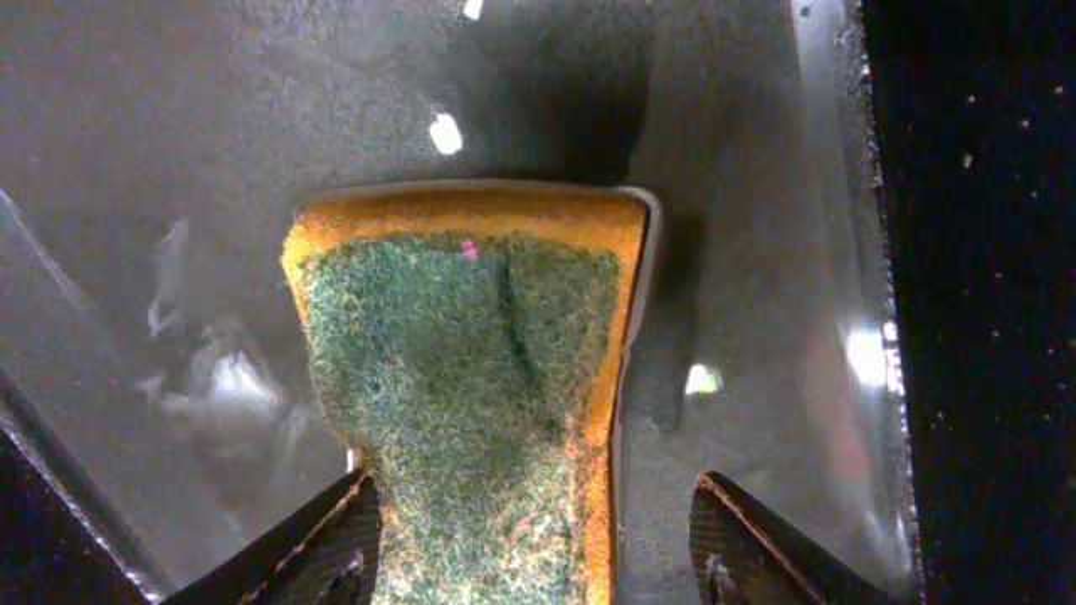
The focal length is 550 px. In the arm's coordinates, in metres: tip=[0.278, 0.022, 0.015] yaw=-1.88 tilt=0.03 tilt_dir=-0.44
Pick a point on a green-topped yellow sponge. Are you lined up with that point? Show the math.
Green-topped yellow sponge: at (463, 352)
Spot straight below the gripper: (532, 495)
Error right in the picture ≈ -0.011 m
Error up in the picture ≈ 0.026 m
Picture right, in the arm's axes = (cos(yaw), sin(yaw)) = (cos(-1.88), sin(-1.88)) = (-0.304, -0.953)
Picture up, in the arm's axes = (-sin(yaw), cos(yaw)) = (0.953, -0.304)
Move = error right * picture right + error up * picture up = -0.011 * (-0.304, -0.953) + 0.026 * (0.953, -0.304) = (0.028, 0.003) m
Goal = tip + move = (0.278, 0.022) + (0.028, 0.003) = (0.306, 0.025) m
Distance to move = sqrt(0.028^2 + 0.003^2) = 0.028 m
Lined up (within 0.02 m)? 0.028 >= 0.02, so no
